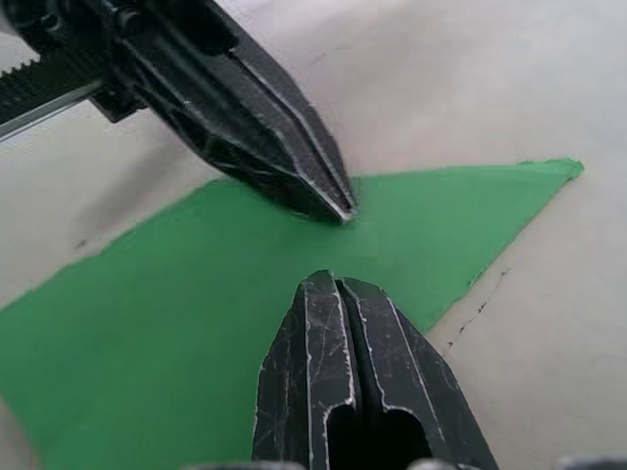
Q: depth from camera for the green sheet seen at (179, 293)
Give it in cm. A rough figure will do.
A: 11
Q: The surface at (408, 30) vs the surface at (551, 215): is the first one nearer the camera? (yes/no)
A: no
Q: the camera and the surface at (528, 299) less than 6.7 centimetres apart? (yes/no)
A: no
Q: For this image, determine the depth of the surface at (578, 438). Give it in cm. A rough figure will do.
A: 8
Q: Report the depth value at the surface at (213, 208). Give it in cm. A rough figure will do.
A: 13
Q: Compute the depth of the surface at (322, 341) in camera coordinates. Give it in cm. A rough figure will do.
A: 7
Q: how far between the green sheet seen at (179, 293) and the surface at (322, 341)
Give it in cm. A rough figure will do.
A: 6
